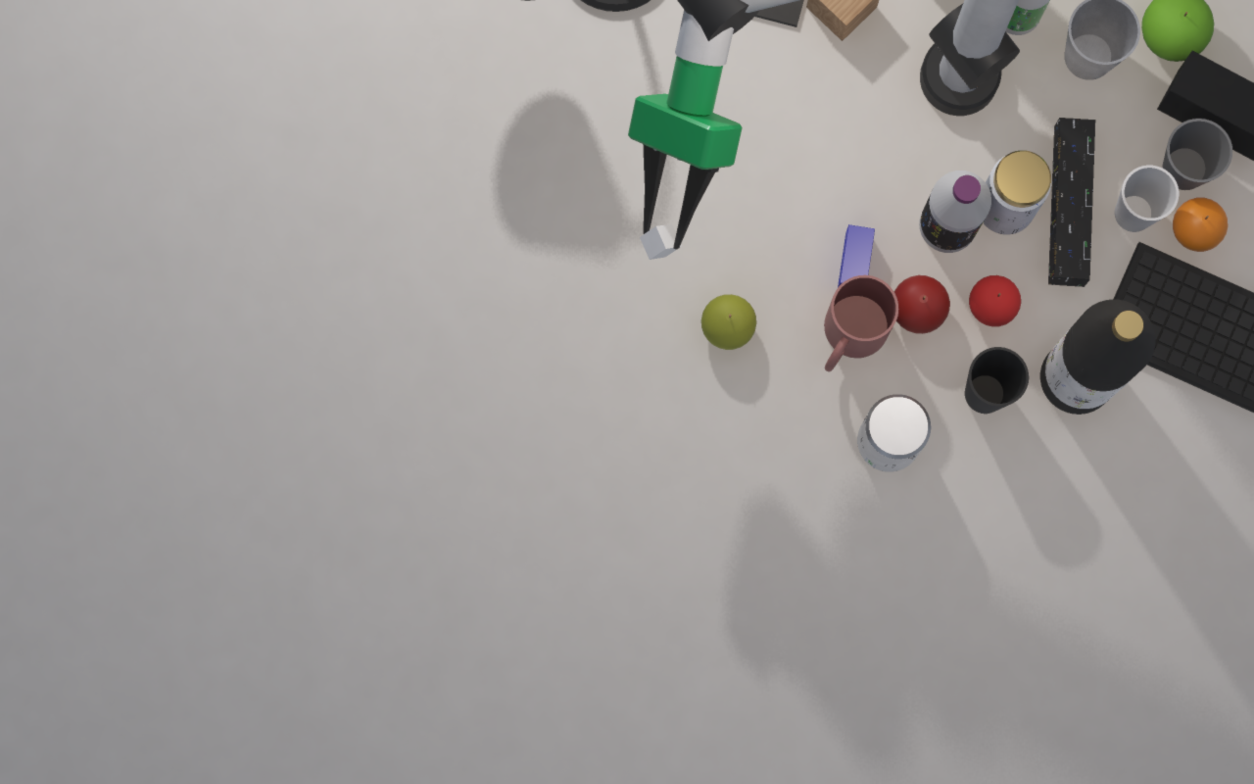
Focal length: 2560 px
Query: If I'm looking through this camera, how far away is the bottle seen at (1097,357) (feet)? Tell me briefly.
Result: About 9.0 ft from the camera.
Query: camera to the point at (153,211) distance pls
I need it in feet. Answer in a sentence.
Result: It's about 9.9 ft away.
Query: Estimate the camera's range to the can seen at (893,432). I need it in feet. Tell me briefly.
Result: 9.4 ft from the camera.
Query: From the camera, how far is the cup seen at (1100,37) (feet)? Answer in a sentence.
Result: I'd say 10.1 ft.
Query: Tell me how far into the scene the point at (867,295) sits, measured from the camera. I need it in feet. Tell me briefly.
Result: 9.8 ft, roughly.
